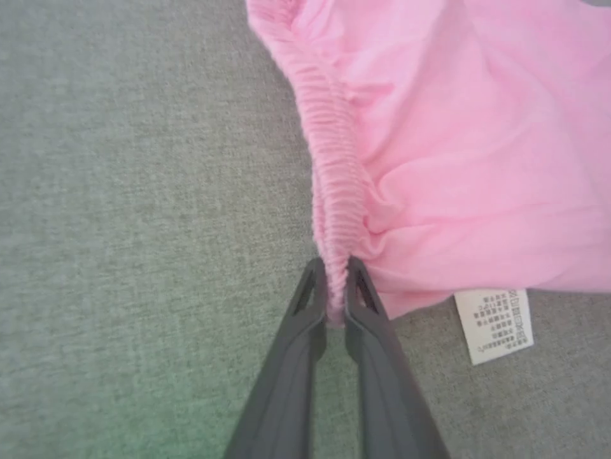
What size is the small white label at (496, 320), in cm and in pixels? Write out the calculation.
Actual size ~ 2.5 cm
Edge pixels: (488, 289), (506, 355)
Apparent size = sqrt((506 - 488)**2 + (355 - 289)**2) = 68 px
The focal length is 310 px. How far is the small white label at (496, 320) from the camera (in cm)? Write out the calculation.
Distance = focal length * actual size / apparent size = 310 * 2.5 / 68 = 11.4 cm
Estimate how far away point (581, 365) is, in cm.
11.8
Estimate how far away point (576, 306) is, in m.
0.125
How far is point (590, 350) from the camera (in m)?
0.121
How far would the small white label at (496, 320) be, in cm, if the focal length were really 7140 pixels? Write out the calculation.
Distance = focal length * actual size / apparent size = 7140 * 2.5 / 68 = 262.5 cm
